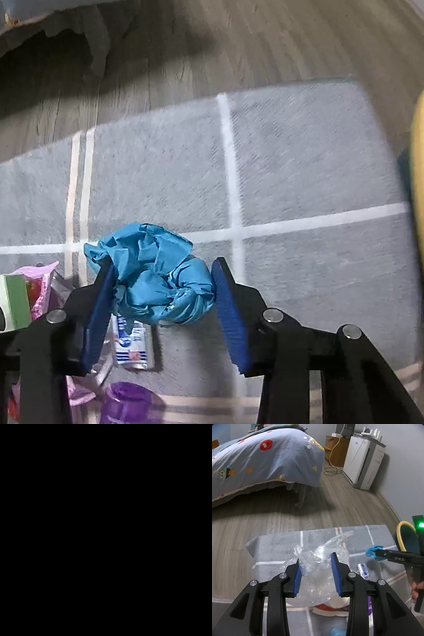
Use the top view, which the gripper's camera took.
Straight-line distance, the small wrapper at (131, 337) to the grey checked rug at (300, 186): 150mm.
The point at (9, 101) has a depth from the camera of 575mm.
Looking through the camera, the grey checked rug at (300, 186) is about 174mm away.
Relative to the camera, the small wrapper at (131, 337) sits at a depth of 159mm.
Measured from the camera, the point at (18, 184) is 212mm away.
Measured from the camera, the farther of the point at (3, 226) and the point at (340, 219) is the point at (3, 226).
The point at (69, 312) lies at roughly 72mm from the camera.
